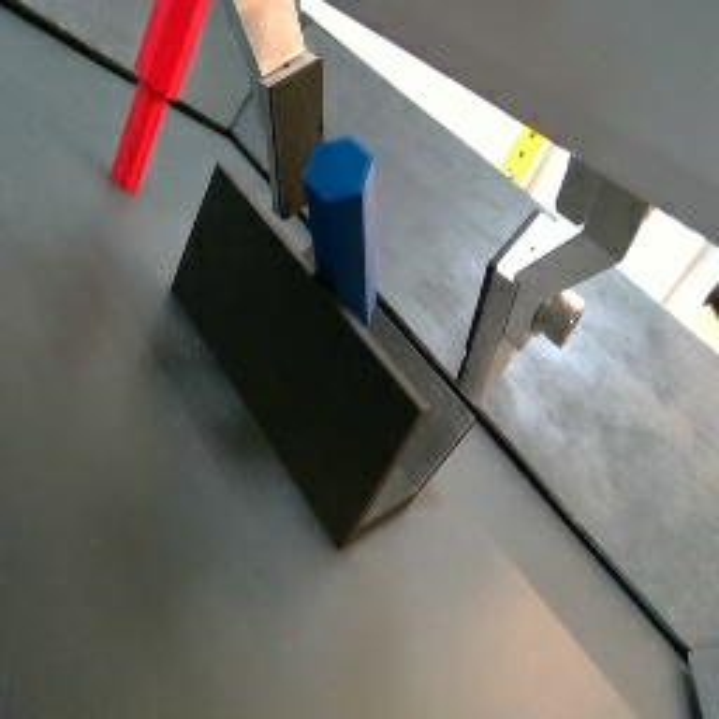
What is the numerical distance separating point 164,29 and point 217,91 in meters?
0.298

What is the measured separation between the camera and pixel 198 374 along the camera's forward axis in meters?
0.168

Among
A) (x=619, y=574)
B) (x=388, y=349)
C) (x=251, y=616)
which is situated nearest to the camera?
(x=251, y=616)

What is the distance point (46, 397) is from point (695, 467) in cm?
41.4

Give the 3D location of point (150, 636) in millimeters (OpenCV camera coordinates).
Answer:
(-43, 44, 94)

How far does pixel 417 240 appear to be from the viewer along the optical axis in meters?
0.436

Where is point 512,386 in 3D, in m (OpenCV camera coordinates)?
(0.135, 0.015, 0.367)

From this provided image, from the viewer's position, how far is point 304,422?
159mm

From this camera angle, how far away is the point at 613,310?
0.399 m

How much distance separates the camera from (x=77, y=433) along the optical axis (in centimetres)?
11.7

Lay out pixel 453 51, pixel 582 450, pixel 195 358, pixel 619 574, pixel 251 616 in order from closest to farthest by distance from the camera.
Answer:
pixel 453 51, pixel 251 616, pixel 195 358, pixel 619 574, pixel 582 450

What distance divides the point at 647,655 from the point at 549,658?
4.47 inches

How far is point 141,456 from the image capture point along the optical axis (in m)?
0.126

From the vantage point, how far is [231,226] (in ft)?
0.588

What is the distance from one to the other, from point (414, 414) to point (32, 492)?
0.100m

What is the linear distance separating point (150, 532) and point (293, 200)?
92 mm

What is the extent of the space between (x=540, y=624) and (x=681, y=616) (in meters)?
0.168

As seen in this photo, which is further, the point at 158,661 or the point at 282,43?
the point at 282,43

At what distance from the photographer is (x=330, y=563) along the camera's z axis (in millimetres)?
144

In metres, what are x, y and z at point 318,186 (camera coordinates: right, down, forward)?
(-0.010, -0.040, 0.134)

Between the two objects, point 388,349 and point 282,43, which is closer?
point 282,43

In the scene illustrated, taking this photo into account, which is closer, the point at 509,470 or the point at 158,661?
the point at 158,661

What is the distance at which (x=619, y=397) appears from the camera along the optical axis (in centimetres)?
36.2
